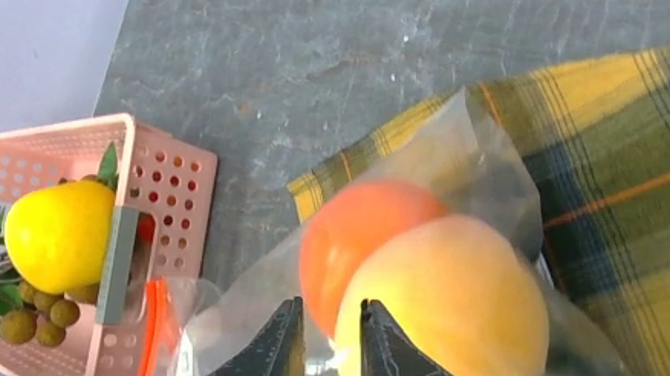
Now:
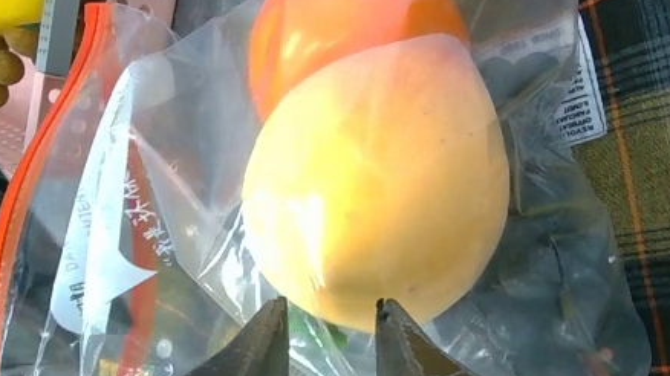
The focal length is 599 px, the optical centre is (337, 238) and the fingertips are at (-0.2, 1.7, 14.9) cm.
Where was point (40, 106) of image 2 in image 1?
[98, 351]
